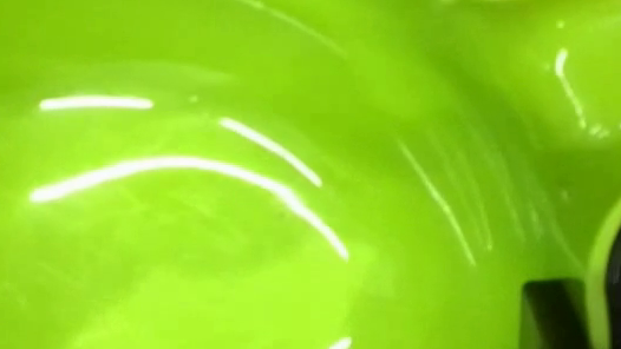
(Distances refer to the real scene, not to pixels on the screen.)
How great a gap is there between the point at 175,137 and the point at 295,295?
51 millimetres

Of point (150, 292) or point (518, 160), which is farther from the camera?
point (150, 292)

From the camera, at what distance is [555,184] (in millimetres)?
183

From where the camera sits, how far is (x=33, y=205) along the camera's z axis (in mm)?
228

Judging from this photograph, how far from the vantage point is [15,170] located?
0.742 feet

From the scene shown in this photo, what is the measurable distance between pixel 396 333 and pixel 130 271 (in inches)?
2.78

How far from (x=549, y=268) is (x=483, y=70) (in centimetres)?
4.5

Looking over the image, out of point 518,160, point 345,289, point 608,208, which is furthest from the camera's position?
point 345,289

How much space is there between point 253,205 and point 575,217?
0.089 meters

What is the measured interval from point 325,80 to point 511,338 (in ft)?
0.250

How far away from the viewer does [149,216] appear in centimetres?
23.1

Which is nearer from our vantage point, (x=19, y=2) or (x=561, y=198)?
(x=561, y=198)

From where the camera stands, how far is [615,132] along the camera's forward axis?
171 millimetres

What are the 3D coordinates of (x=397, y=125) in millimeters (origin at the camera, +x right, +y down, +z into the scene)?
(21, -12, 212)

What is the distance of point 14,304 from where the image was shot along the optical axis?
0.227 meters

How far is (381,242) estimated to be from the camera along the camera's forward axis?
22.4 cm

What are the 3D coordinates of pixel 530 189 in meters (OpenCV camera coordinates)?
(0.049, 0.003, 0.190)

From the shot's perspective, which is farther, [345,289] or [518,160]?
[345,289]

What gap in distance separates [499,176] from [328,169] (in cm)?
4.8

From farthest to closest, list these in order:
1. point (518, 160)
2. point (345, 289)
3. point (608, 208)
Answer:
point (345, 289) > point (518, 160) > point (608, 208)

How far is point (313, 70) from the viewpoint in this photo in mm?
211

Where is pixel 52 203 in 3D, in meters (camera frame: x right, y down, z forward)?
(-0.064, 0.008, 0.229)

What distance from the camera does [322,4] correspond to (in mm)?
194
